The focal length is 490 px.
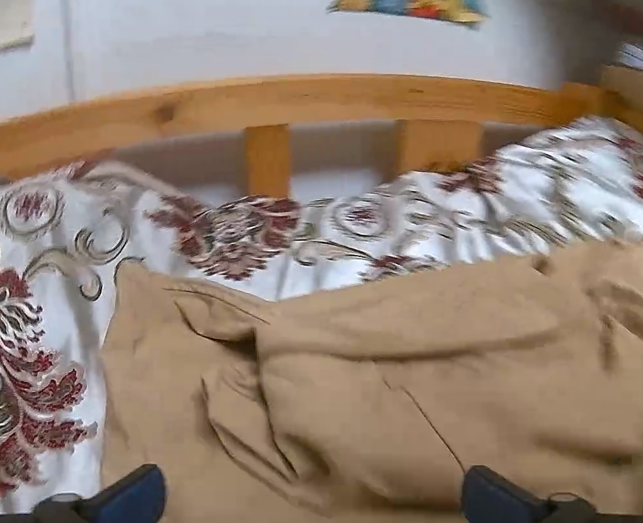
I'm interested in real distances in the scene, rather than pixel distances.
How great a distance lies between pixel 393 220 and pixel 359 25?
10.83 inches

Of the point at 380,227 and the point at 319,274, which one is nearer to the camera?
the point at 319,274

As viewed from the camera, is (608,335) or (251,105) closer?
(608,335)

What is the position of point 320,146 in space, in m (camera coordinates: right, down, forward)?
(0.000, -0.139, 0.566)

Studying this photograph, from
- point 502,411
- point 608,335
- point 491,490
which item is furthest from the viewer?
point 608,335

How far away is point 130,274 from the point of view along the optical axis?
0.35 metres

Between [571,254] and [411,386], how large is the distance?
0.23m

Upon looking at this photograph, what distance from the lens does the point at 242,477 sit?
23.1 centimetres

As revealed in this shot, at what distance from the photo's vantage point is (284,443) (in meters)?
0.23

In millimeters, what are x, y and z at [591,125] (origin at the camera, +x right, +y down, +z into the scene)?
(355, -196, 550)

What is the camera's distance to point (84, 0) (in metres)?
0.44

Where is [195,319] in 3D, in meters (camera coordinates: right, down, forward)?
(-0.089, 0.040, 0.329)

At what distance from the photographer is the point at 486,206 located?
502 mm

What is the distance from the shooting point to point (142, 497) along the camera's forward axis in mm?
110

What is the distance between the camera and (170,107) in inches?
18.34

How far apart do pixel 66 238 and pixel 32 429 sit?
0.592 ft

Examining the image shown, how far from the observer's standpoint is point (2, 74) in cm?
43.3

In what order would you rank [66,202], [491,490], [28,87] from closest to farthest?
[491,490], [66,202], [28,87]

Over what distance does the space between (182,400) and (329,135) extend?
387 millimetres

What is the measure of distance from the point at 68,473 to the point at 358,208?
1.273 ft

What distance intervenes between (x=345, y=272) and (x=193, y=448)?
0.697 ft

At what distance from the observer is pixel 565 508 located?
82 millimetres

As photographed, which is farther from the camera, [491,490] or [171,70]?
[171,70]
